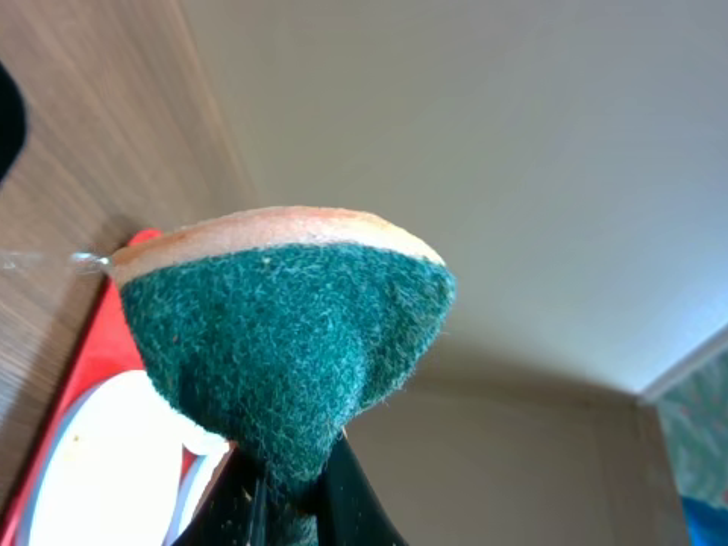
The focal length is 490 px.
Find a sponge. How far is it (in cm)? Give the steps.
Location: (288, 301)
Endpoints: (177, 409), (379, 218)
Size in the image = sqrt((379 - 177)^2 + (409 - 218)^2) = 278 px
Actual size ≈ 4.6 cm
Depth = focal length * actual size / size in the image = 490 * 4.6 / 278 = 8.1 cm
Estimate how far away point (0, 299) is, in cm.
28.2
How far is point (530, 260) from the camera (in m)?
0.701
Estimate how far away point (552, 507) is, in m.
1.029
